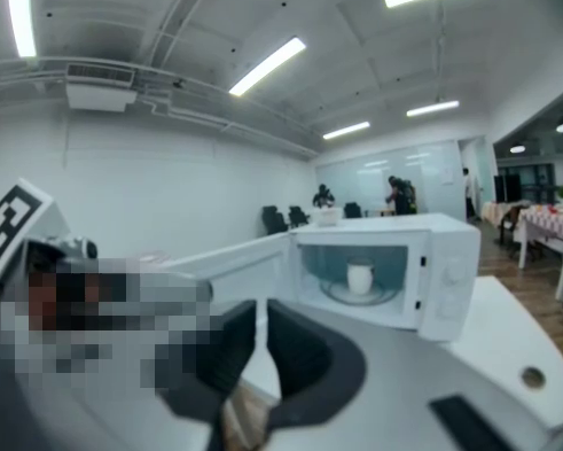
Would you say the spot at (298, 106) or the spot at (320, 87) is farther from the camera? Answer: Farther: the spot at (298, 106)
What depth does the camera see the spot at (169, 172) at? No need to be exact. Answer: That's 253 cm.
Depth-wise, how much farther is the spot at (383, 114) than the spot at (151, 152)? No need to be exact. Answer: My estimate is 203 cm.
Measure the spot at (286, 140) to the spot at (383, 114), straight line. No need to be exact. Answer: My estimate is 314 cm.
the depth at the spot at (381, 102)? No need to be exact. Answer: Approximately 381 cm.
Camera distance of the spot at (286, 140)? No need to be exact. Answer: About 438 cm.
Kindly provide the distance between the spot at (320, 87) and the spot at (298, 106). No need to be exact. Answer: approx 85 cm
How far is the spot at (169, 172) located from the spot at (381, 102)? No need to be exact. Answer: Somewhere around 543 cm.
